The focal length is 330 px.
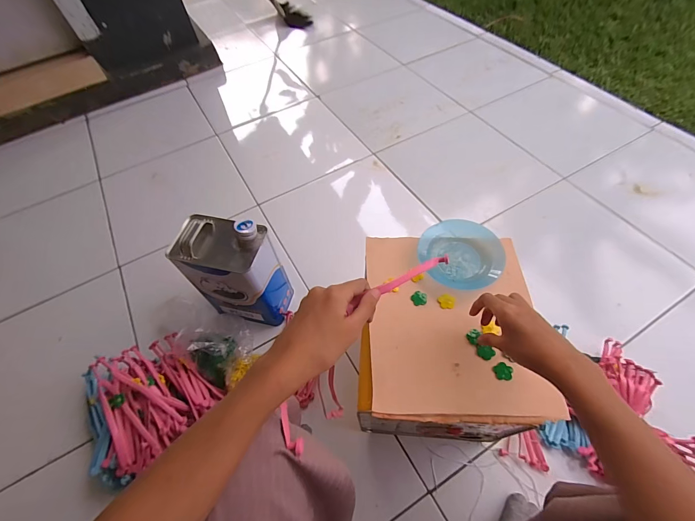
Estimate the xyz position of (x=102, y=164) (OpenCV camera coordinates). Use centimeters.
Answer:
(-80.2, -31.4, 107.6)

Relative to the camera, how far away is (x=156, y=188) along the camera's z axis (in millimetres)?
1053

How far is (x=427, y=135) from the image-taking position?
3.440 feet

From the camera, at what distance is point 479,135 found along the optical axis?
102.1 centimetres

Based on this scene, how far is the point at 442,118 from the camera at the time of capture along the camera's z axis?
1090mm

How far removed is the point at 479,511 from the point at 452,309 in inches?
13.86

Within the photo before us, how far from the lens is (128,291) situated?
2.683 ft

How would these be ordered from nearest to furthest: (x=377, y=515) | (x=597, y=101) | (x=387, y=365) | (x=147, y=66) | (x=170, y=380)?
(x=387, y=365) → (x=377, y=515) → (x=170, y=380) → (x=597, y=101) → (x=147, y=66)

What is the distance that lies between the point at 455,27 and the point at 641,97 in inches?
34.18

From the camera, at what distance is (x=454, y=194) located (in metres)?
0.931

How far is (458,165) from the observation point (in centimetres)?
97.3

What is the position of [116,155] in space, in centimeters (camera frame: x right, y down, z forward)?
(-77.7, -35.5, 111.1)

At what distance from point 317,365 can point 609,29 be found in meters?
2.349

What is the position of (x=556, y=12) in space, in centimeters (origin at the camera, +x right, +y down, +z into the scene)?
(111.7, -132.8, 176.4)

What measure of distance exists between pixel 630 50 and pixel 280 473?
2.280 meters

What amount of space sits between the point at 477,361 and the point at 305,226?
1.998 ft

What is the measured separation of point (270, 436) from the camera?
0.284 metres

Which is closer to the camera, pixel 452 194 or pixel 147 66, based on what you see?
pixel 452 194

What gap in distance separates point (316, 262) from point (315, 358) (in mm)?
592

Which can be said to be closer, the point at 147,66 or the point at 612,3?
the point at 147,66

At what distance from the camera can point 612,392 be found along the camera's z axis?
283 millimetres

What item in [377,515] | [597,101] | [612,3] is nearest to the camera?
[377,515]

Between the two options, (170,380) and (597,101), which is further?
(597,101)
